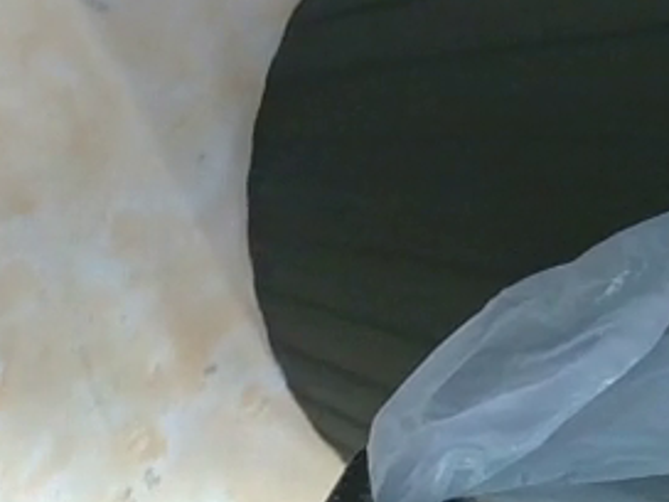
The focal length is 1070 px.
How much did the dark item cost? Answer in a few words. Can't tell from the photo.
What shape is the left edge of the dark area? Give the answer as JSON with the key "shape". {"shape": "curved"}
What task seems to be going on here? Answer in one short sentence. It isn't clear, but something may be being handled close to the surface with a plastic-like sheet in view.
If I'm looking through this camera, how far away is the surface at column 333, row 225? 22.5 cm
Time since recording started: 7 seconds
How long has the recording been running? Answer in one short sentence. The recording has been running for 7 seconds.
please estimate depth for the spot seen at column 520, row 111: 18.0 cm
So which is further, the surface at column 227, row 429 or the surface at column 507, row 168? the surface at column 227, row 429
